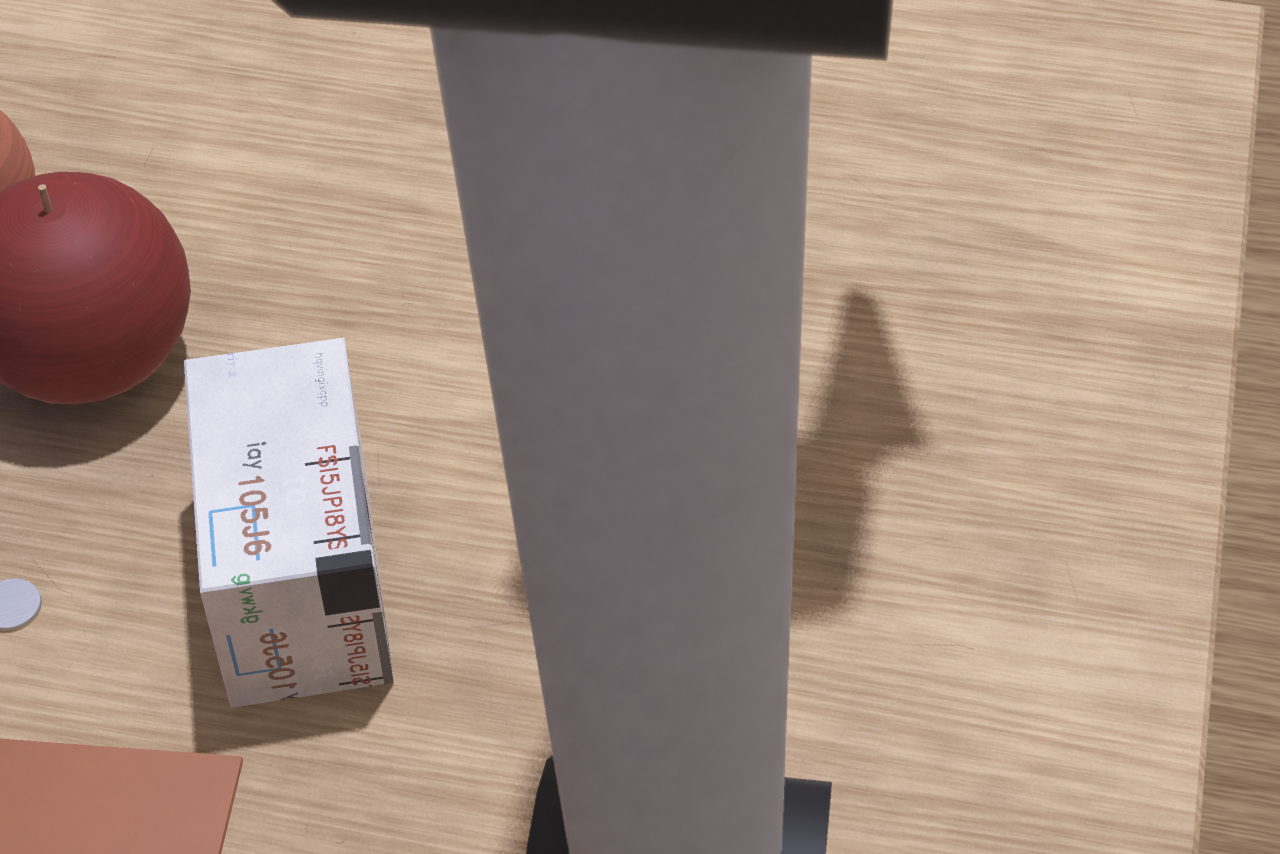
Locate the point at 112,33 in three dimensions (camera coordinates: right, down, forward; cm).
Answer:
(-20.8, -15.5, 93.9)

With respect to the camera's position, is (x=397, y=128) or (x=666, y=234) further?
(x=397, y=128)

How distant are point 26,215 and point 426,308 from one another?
0.144m

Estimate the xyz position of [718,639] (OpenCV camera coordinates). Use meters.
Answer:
(0.013, 0.036, 0.404)

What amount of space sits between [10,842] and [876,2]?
0.524 m

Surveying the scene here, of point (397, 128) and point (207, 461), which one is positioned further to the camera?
point (397, 128)

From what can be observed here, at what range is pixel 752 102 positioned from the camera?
287mm

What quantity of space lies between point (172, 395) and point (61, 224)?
7.7cm

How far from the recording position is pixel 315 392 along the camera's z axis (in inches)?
28.86

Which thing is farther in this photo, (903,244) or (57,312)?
(903,244)

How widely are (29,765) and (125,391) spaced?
14.1 cm

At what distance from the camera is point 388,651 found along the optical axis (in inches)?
28.44

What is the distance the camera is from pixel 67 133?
0.902 meters

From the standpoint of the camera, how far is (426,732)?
2.375ft

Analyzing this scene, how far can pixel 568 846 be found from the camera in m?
0.538

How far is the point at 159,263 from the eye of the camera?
2.556 feet

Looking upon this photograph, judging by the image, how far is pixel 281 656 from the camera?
71.5cm
